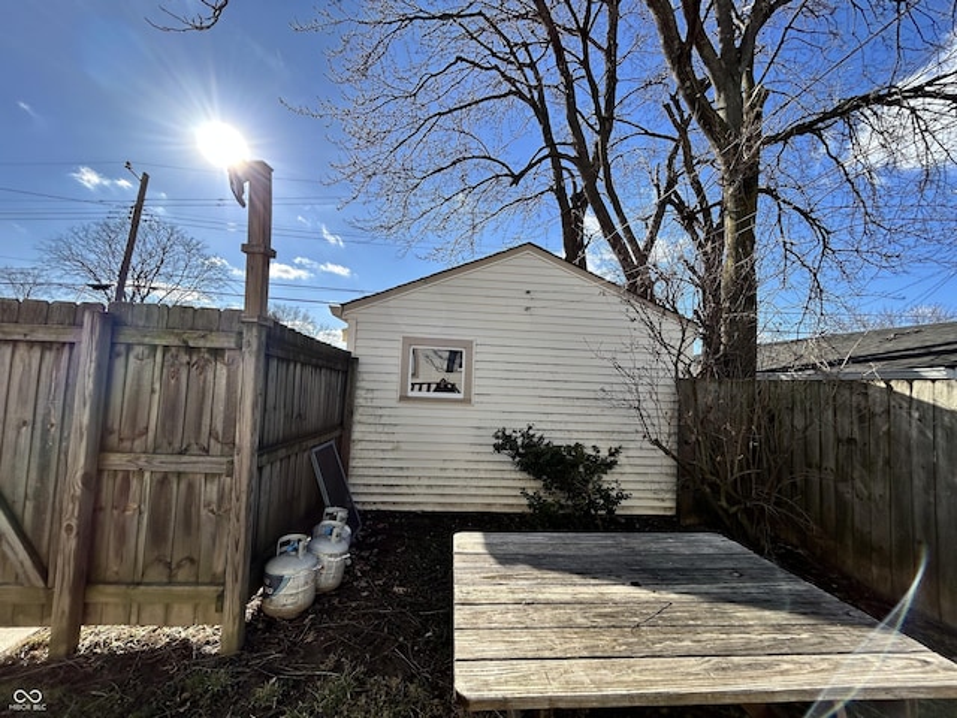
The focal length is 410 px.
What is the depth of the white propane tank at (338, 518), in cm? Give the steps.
Edges: (323, 511), (354, 539)
Physical size ≈ 35.0 cm
Size in the image = √((354 − 323)² + (539 − 511)²) = 42 px
Depth = focal length × physical size / size in the image = 410 × 35.0 / 42 = 341.7 cm
